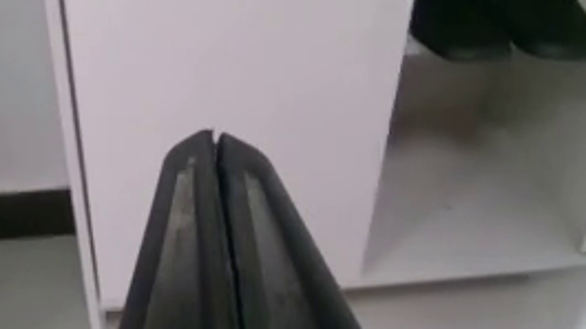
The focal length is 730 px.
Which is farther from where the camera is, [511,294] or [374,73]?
[511,294]

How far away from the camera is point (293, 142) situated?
0.514m

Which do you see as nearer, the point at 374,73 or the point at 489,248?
the point at 374,73

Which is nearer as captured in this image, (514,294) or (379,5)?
(379,5)

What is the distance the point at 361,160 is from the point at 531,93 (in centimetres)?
27.9

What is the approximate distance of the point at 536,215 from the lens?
68.6 centimetres

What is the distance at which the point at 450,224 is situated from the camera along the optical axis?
67.2 cm

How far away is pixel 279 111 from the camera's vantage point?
49.7 cm

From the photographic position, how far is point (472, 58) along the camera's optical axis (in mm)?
532

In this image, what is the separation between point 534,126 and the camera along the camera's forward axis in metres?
0.739

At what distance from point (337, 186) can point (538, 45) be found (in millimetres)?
169

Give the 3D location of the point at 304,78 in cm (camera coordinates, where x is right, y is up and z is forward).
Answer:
(0.5, 5.6, 48.5)

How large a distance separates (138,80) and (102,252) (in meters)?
0.149

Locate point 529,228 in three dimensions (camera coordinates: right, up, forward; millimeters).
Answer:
(200, -56, 673)

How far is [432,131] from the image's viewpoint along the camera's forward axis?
77.5 centimetres

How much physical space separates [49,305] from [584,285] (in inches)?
19.74

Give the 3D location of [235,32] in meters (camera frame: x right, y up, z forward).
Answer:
(-0.037, 0.083, 0.455)

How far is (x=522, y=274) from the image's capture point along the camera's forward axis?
2.251 feet

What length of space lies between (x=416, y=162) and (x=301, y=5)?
31.8 cm

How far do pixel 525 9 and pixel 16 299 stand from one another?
54.2 centimetres

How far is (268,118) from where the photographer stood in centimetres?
49.7
